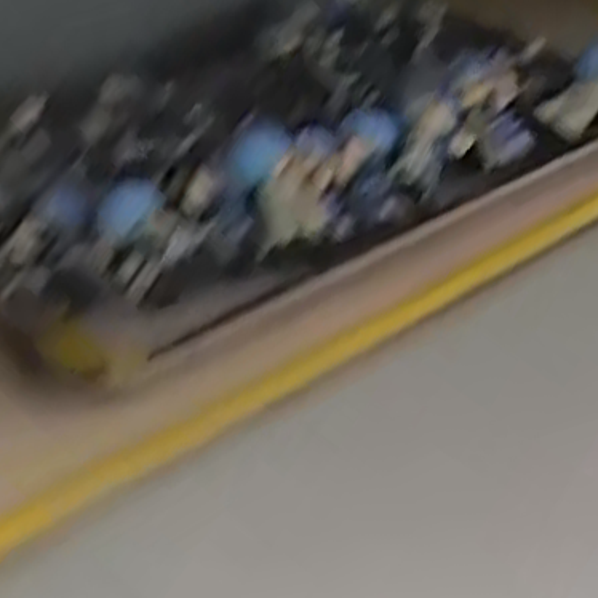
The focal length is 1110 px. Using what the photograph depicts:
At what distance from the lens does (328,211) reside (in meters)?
0.54

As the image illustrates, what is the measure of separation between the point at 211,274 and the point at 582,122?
210 mm

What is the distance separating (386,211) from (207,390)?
12.7 cm

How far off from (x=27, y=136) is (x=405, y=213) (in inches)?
7.40

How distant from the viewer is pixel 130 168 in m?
0.56

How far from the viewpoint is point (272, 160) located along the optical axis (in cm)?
52.9

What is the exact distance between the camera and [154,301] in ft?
1.79

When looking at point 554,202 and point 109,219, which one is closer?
point 109,219

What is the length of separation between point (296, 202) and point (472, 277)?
0.10 meters

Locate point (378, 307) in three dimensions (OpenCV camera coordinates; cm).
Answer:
(3.9, 0.4, 53.8)

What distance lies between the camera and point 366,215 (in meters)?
0.55

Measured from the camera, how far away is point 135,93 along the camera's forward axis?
64.6cm

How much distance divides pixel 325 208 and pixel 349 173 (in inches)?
0.84

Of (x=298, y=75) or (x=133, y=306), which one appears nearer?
(x=133, y=306)

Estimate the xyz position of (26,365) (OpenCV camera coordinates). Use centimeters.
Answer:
(-12.2, 3.1, 51.9)

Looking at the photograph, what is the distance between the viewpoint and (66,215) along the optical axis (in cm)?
55.1

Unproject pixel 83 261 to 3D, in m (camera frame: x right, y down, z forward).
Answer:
(-0.097, -0.016, 0.527)

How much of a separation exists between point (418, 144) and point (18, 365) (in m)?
0.22

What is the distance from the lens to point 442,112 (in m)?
0.55

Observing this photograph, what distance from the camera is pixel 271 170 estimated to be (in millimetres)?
528

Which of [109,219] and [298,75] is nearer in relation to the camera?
[109,219]
